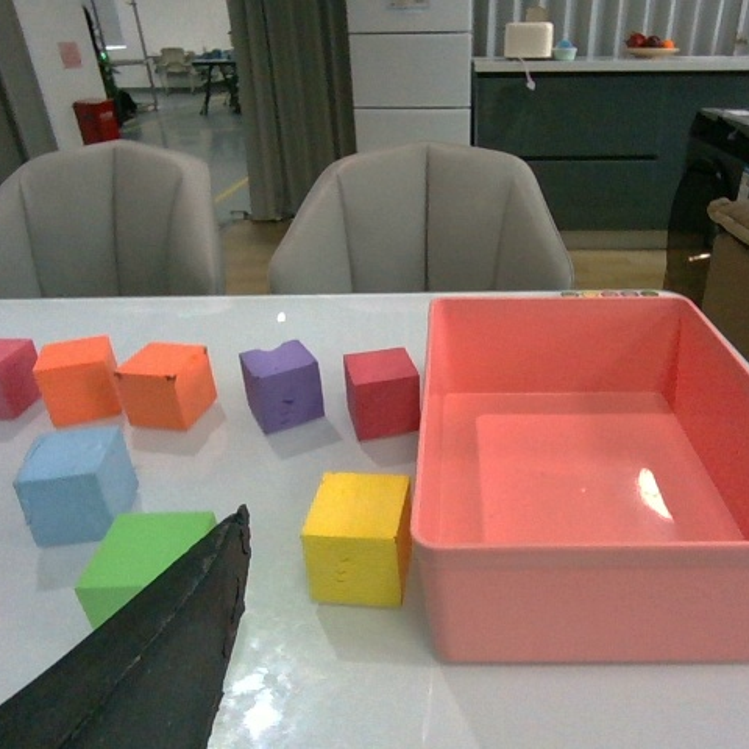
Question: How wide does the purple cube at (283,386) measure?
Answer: ~71 mm

